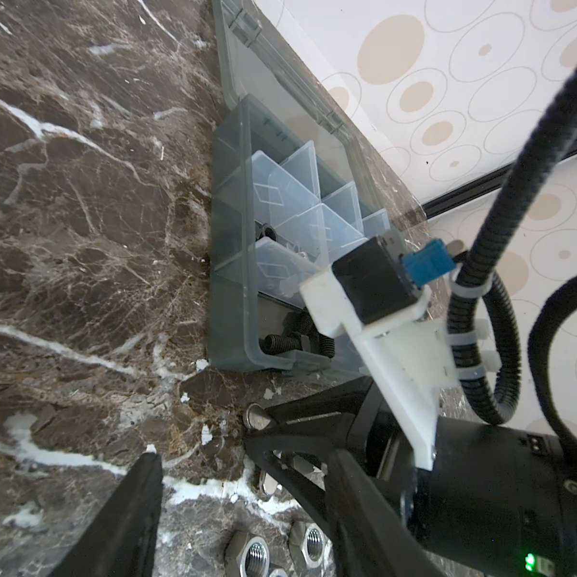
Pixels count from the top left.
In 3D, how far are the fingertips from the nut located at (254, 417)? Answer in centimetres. Roughly 13.3 centimetres.
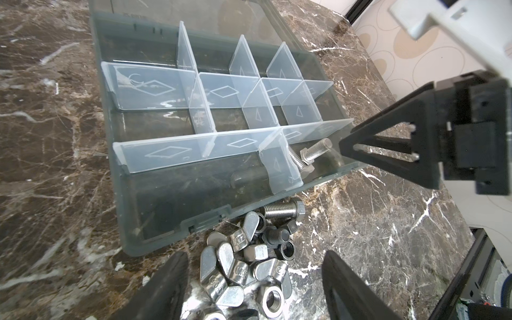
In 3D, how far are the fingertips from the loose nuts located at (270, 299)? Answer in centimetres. Roughly 11.5 centimetres.
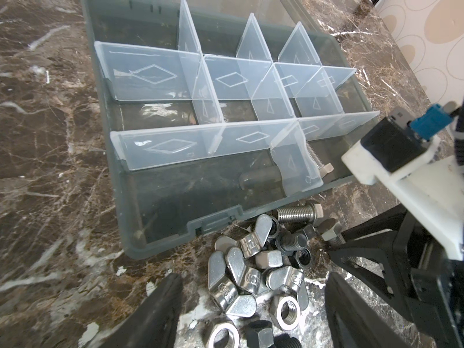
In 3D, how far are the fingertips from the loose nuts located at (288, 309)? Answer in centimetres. Roughly 10.9 centimetres.
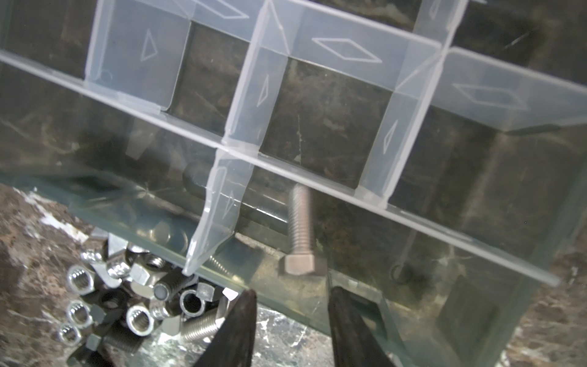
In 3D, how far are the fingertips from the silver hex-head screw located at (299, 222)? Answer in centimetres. Roughly 4.3 centimetres.
